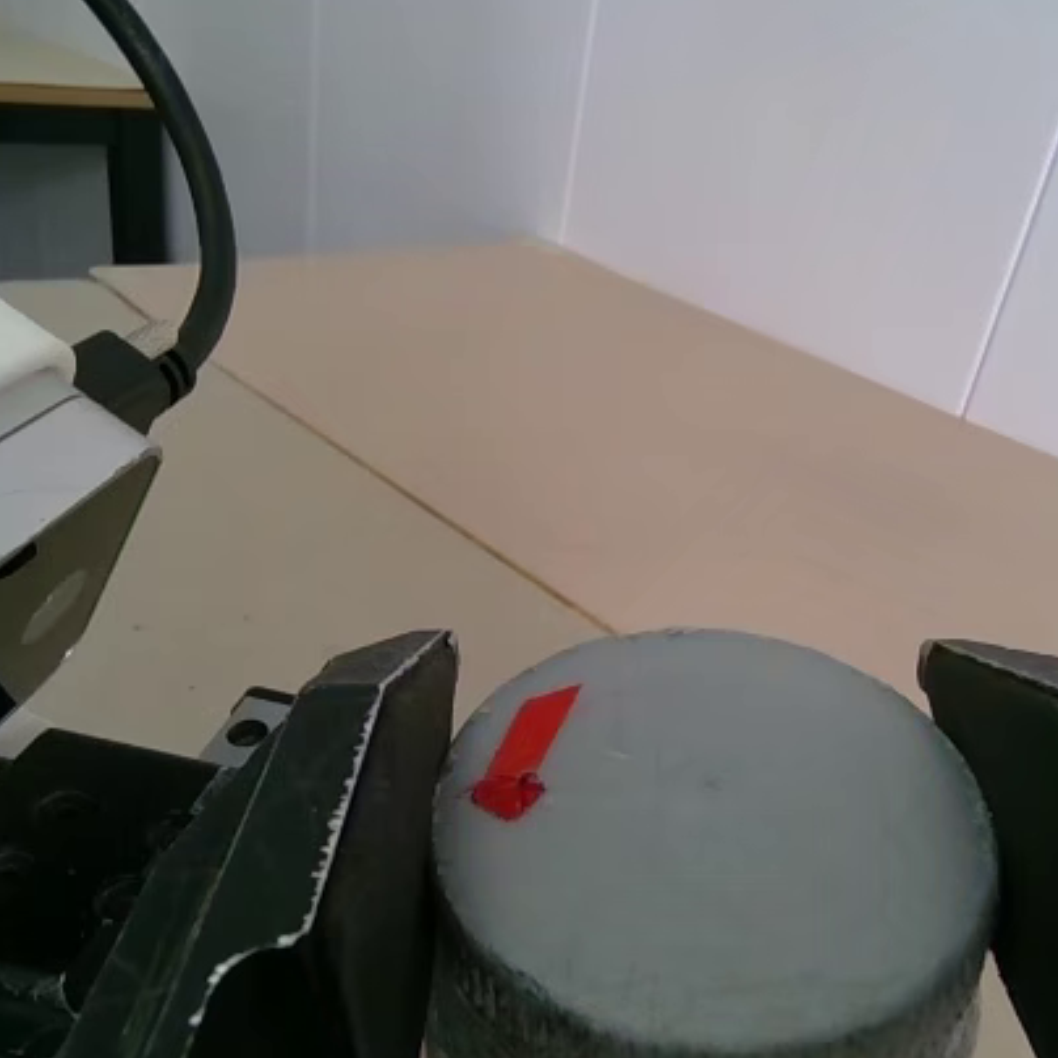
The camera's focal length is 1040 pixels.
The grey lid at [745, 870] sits 7.8 centimetres from the camera.
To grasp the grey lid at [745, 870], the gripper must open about 4.4 centimetres.
